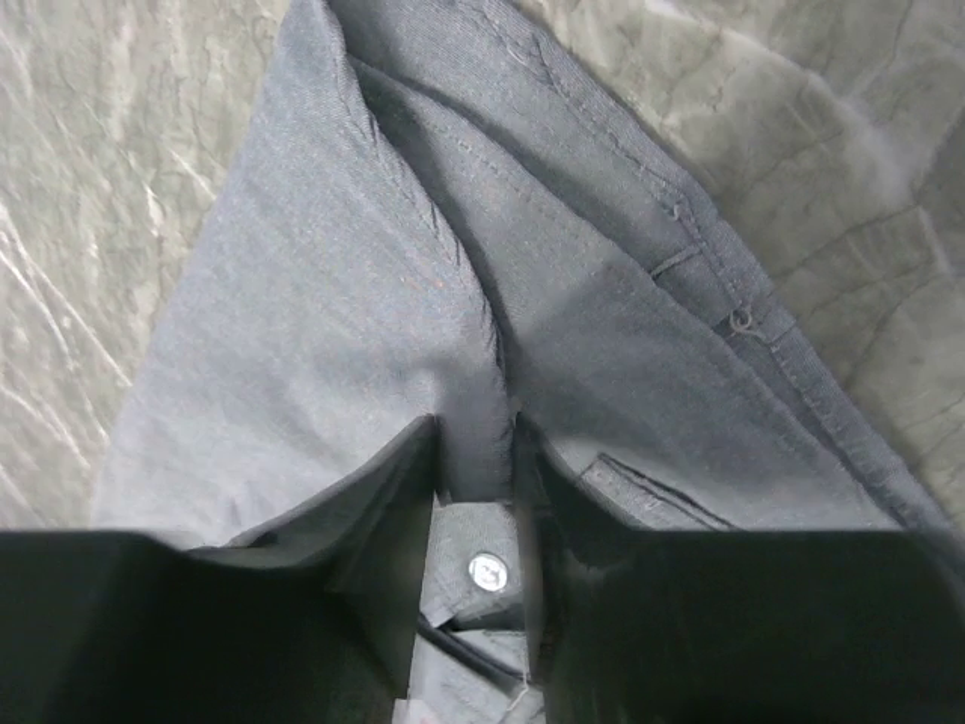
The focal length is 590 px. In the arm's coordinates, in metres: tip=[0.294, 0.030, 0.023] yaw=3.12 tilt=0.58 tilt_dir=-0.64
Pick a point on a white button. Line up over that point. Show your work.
White button: at (487, 572)
Going straight down, the gripper lands at: (475, 429)
Offset right in the picture ≈ 0.005 m
Offset up in the picture ≈ -0.048 m
Picture right, in the arm's axes = (cos(yaw), sin(yaw)) = (cos(3.12), sin(3.12)) = (-1.000, 0.022)
Picture up, in the arm's axes = (-sin(yaw), cos(yaw)) = (-0.022, -1.000)
Move = offset right × picture right + offset up × picture up = 0.005 × (-1.000, 0.022) + (-0.048) × (-0.022, -1.000) = (-0.004, 0.048) m
New position = tip + move = (0.294, 0.030) + (-0.004, 0.048) = (0.290, 0.078) m
Length of the move = √((-0.004)² + 0.048²) = 0.048 m
Lined up to begin with (within 0.02 m)? 0.048 ≥ 0.02, so no
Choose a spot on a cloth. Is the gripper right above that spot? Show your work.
Cloth: at (447, 233)
Going straight down, the gripper lands at: (475, 429)
Offset right in the picture ≈ -0.008 m
Offset up in the picture ≈ 0.049 m
Picture right, in the arm's axes = (cos(yaw), sin(yaw)) = (cos(3.12), sin(3.12)) = (-1.000, 0.022)
Picture up, in the arm's axes = (-sin(yaw), cos(yaw)) = (-0.022, -1.000)
Move = offset right × picture right + offset up × picture up = -0.008 × (-1.000, 0.022) + 0.049 × (-0.022, -1.000) = (0.007, -0.049) m
New position = tip + move = (0.294, 0.030) + (0.007, -0.049) = (0.301, -0.019) m
Length of the move = √(0.007² + (-0.049)²) = 0.049 m
Lined up (within 0.02 m)? 0.049 ≥ 0.02, so no
